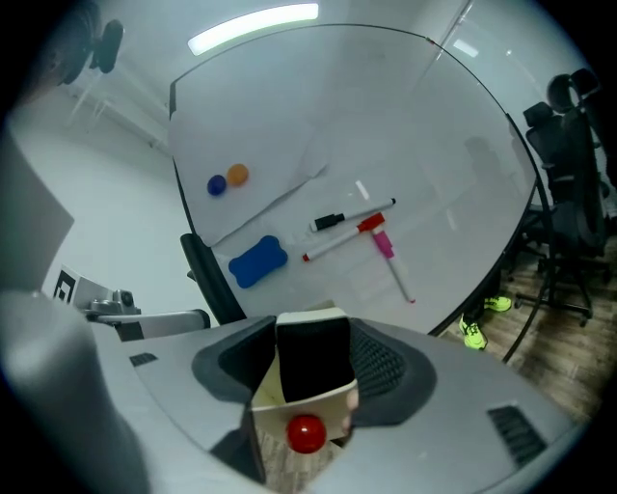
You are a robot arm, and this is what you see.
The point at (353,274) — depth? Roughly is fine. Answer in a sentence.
From the lens, the point at (353,274) is about 0.18 meters away.
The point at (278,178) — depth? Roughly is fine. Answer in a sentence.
From the lens, the point at (278,178) is about 0.17 meters away.
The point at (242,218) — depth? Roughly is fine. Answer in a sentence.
From the lens, the point at (242,218) is about 0.18 meters away.
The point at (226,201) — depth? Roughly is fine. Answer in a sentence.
From the lens, the point at (226,201) is about 0.18 meters away.
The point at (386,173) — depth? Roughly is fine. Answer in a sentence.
From the lens, the point at (386,173) is about 0.17 meters away.
